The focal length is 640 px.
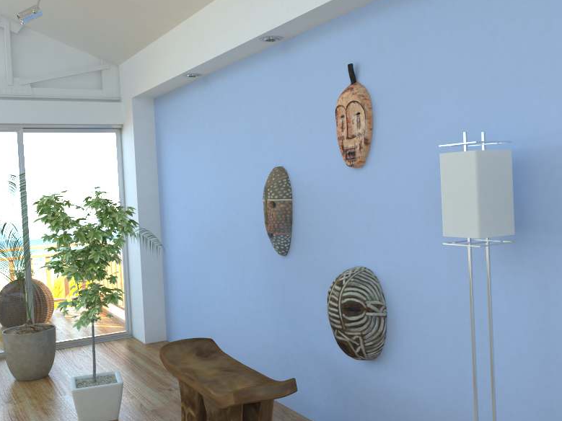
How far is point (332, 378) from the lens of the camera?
11.4 feet

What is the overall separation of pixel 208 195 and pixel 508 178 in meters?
2.91

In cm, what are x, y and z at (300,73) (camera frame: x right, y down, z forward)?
(11, -77, 357)

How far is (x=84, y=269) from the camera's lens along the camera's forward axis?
12.4ft

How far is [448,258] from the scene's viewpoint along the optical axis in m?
2.65

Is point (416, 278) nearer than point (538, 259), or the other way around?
point (538, 259)

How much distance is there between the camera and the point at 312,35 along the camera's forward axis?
3.44 metres

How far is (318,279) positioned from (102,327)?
10.4ft

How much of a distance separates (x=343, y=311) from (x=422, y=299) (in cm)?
41

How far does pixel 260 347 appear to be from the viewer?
4.21m

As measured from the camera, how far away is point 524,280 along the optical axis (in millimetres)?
2324

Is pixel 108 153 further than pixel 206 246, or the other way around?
pixel 108 153

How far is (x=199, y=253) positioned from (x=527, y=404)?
3126 millimetres

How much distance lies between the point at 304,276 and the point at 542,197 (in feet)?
5.55

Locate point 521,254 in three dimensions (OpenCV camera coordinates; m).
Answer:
(0.88, 0.16, 2.33)

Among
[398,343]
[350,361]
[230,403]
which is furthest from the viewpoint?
[350,361]

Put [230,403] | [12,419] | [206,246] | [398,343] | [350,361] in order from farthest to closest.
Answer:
[206,246]
[12,419]
[350,361]
[398,343]
[230,403]

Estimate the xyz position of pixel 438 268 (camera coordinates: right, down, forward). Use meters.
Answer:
(0.67, 0.25, 2.71)

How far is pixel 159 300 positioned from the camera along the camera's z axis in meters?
5.82

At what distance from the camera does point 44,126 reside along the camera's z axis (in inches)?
222

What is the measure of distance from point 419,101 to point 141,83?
10.7ft

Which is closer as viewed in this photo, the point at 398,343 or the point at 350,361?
the point at 398,343

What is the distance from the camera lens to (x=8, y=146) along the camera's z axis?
552cm
